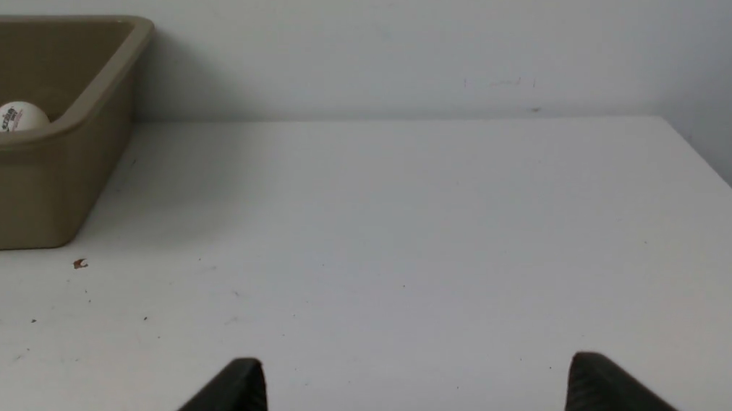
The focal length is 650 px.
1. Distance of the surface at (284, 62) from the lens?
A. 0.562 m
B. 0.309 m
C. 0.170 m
A. 0.562 m
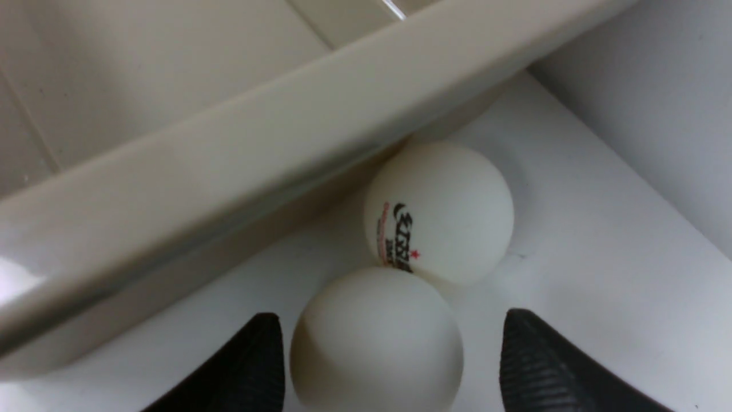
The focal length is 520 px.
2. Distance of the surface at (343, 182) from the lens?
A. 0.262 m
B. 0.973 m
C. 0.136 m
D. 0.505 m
C. 0.136 m
